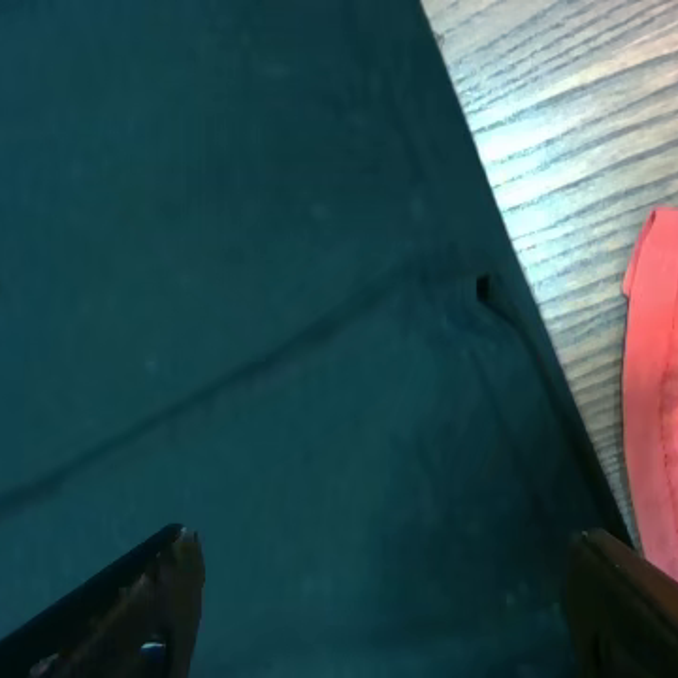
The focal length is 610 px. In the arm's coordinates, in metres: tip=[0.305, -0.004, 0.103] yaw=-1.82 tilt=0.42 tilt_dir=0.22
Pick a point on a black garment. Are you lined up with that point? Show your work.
Black garment: at (157, 304)
Where the gripper would land: (449, 423)
Error right in the picture ≈ -0.109 m
Error up in the picture ≈ 0.039 m
Picture right, in the arm's axes = (cos(yaw), sin(yaw)) = (cos(-1.82), sin(-1.82)) = (-0.247, -0.969)
Picture up, in the arm's axes = (-sin(yaw), cos(yaw)) = (0.969, -0.247)
Move = error right × picture right + error up × picture up = -0.109 × (-0.247, -0.969) + 0.039 × (0.969, -0.247) = (0.065, 0.096) m
Target = tip + move = (0.305, -0.004) + (0.065, 0.096) = (0.370, 0.092) m
Length of the move = √(0.065² + 0.096²) = 0.116 m
Lined up (within 0.02 m)? 0.116 ≥ 0.02, so no
